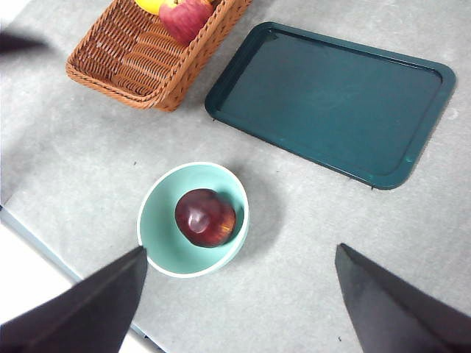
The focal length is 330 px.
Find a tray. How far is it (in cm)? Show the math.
Position in the image: (335, 103)
Endpoints: (236, 52), (430, 135)
Size in pixels = √((430 - 236)² + (135 - 52)²) = 211 px
True size ≈ 27.0 cm
Distance from the camera = focal length × true size / size in pixels = 330 × 27.0 / 211 = 42.2 cm
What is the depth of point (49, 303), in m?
0.08
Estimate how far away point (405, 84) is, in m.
0.38
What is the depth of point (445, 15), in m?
0.41
